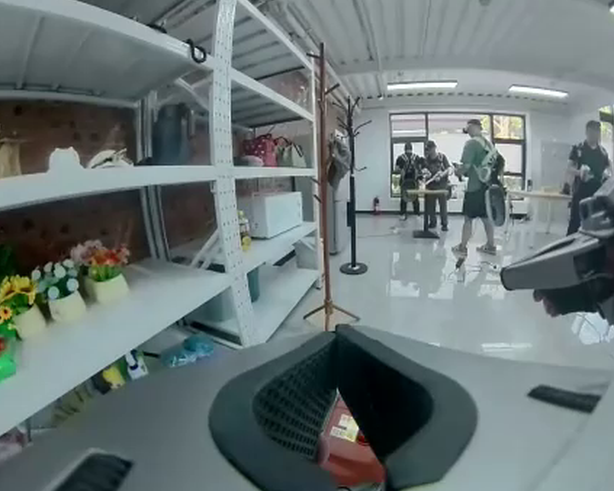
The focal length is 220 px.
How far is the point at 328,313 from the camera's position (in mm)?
1314

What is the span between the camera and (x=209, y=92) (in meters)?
0.673

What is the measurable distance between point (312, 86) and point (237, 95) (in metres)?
0.711

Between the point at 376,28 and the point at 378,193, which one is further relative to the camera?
the point at 378,193

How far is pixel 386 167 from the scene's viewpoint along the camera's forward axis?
14.700ft

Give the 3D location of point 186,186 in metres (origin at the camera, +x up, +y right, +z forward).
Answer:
(0.366, -0.786, 1.310)

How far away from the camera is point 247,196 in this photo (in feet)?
4.122

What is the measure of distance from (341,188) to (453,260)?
5.231ft

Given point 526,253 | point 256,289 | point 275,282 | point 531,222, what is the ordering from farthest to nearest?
point 531,222 → point 526,253 → point 275,282 → point 256,289

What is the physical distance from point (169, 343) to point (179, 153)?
96.0 cm

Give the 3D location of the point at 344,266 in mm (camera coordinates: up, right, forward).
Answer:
(-228, 398, 2294)

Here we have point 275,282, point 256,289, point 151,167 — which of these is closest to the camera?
point 151,167

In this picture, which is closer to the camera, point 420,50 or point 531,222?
point 420,50

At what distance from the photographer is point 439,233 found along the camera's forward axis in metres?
3.226

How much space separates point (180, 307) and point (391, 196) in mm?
4802

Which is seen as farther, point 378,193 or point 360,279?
point 378,193

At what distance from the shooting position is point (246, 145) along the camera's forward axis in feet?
4.123

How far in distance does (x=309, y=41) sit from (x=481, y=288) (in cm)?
299.7

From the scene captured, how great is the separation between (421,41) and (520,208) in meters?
4.559

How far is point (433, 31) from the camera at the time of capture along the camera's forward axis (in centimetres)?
168.6

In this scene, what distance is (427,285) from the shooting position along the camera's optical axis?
1775mm

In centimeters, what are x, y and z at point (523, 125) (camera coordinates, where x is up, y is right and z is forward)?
(273.7, 501.5, 320.3)

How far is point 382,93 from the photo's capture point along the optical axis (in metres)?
3.793
